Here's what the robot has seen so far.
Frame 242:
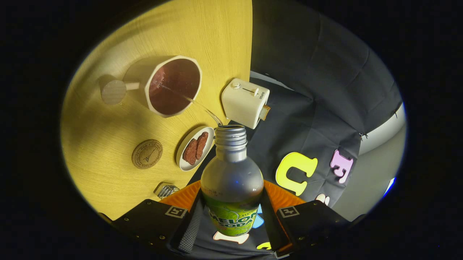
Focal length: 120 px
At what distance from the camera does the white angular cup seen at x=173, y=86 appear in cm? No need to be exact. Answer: It's roughly 15 centimeters from the lens.
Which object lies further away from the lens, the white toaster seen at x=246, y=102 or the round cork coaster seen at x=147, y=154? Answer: Probably the white toaster.
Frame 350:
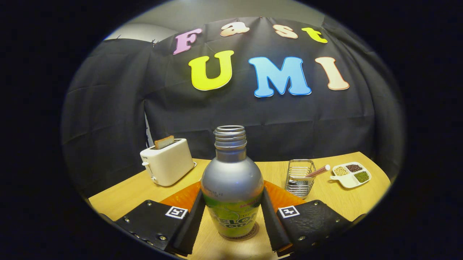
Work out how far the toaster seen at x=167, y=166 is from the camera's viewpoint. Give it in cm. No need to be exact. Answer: Approximately 38 centimeters.
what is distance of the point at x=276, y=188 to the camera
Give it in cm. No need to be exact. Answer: Maybe 11 centimeters.
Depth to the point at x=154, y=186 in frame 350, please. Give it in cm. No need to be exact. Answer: That's 35 centimeters.
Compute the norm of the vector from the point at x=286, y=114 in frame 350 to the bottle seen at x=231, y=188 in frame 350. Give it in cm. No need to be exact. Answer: Just about 57 centimeters.
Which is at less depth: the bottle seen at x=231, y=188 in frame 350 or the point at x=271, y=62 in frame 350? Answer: The bottle seen at x=231, y=188 in frame 350 sits closer.
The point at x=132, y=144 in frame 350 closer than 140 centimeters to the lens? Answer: yes
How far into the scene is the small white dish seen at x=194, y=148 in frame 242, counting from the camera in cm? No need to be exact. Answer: Maybe 41 centimeters.
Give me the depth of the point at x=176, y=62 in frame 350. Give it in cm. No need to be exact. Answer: That's 67 centimeters.
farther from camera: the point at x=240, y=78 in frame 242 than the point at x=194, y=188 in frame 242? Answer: yes
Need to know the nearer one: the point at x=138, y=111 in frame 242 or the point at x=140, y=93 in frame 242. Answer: Looks like the point at x=140, y=93 in frame 242.
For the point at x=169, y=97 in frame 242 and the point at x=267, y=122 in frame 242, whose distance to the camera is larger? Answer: The point at x=267, y=122 in frame 242, by depth.
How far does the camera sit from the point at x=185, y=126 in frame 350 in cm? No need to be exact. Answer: It's about 74 centimeters away.
